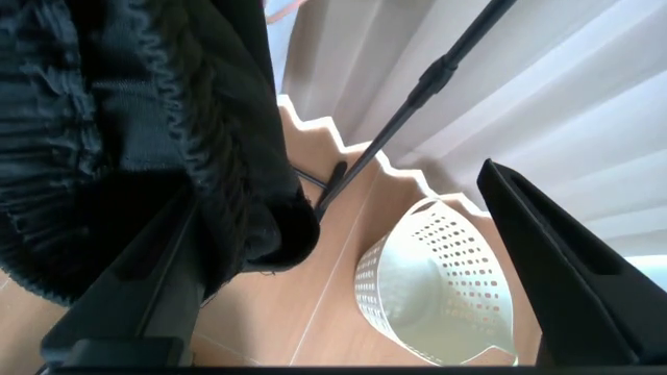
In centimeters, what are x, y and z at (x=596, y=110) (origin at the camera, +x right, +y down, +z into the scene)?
(58.5, -16.5, 73.3)

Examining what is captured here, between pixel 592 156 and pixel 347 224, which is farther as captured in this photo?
pixel 347 224

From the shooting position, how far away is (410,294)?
108.6 centimetres

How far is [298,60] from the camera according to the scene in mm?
980

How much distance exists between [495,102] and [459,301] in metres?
0.592

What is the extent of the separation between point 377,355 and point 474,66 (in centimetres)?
87.9

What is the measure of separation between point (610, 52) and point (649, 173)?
0.375 m

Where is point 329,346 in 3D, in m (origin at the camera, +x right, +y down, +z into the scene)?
(0.000, 0.490, 1.032)

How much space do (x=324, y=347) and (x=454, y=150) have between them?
727 millimetres

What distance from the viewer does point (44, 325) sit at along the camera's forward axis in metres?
0.882

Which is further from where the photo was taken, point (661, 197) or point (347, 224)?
point (347, 224)

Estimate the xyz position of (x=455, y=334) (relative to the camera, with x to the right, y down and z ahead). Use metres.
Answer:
(0.354, 0.418, 0.943)

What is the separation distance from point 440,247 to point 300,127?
0.645 metres

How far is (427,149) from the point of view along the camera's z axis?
110.3 cm

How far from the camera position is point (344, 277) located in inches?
43.54

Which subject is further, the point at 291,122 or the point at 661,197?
the point at 291,122

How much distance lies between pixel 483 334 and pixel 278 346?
0.578m

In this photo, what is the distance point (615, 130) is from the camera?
75.2cm

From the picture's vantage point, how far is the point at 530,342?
3.688 ft

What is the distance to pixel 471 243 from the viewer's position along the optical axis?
956 millimetres

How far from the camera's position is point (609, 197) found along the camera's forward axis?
91.3 cm
